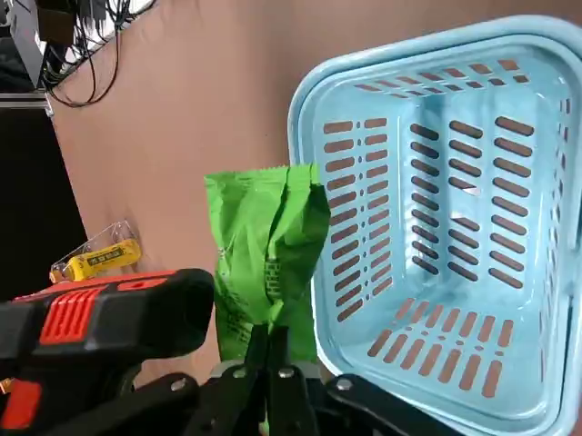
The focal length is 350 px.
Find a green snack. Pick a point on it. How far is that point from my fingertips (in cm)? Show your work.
Where the fingertips would meet: at (272, 342), depth ≈ 15.6 cm
Green snack: at (269, 213), depth ≈ 14.1 cm
Forward = object depth - fingertip depth = 14.1 - 15.6 = -1.5 cm
Right of the fingertips ≈ 0.0 cm
Down from the fingertips ≈ -5.7 cm
Distance = √(forward² + right² + down²) = √((-1.5)² + 0.0² + (-5.7)²) = 5.9 cm
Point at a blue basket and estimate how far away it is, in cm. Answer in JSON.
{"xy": [441, 136], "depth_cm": 41.6}
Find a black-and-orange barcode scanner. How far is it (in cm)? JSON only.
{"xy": [74, 338], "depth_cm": 14.6}
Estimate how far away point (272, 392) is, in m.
0.097
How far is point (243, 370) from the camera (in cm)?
10.9
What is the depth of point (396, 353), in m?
0.383
